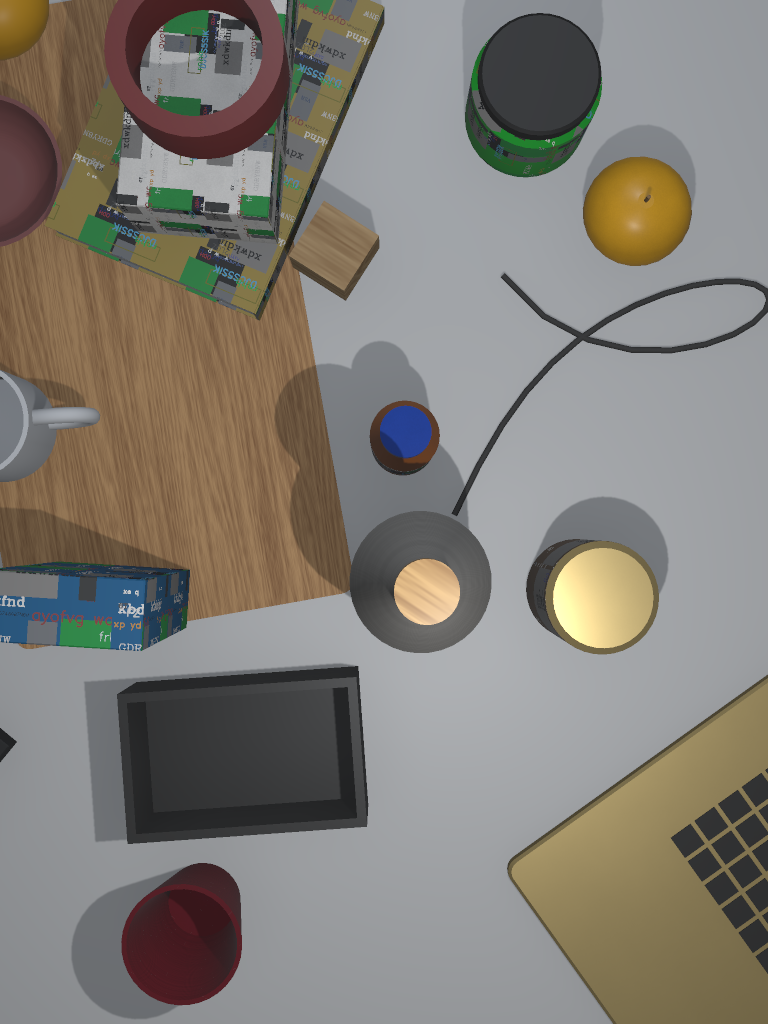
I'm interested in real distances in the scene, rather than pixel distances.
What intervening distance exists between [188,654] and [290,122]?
35.3 cm

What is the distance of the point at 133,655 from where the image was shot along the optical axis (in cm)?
95.2

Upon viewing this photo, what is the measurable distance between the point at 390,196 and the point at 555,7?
16.7 cm

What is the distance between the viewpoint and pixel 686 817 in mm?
939

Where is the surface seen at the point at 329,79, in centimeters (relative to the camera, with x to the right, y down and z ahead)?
(-3.5, -27.8, 92.3)

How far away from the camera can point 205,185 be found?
84.1 cm

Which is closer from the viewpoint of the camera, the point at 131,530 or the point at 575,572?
the point at 575,572

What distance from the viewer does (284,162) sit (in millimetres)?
916

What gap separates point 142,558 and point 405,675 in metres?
0.191

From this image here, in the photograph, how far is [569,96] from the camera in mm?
857

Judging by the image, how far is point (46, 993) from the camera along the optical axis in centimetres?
95.0

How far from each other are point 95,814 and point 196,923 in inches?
3.85

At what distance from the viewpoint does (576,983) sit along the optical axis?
3.117 feet

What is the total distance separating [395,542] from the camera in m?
0.738

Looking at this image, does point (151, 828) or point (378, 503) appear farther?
point (378, 503)

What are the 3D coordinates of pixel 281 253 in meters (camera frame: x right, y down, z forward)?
(-0.066, -0.166, 0.925)

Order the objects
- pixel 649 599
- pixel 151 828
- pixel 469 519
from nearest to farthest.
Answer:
pixel 649 599, pixel 151 828, pixel 469 519

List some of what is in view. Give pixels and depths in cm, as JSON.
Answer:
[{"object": "cube", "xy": [334, 250], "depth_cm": 91.2}]
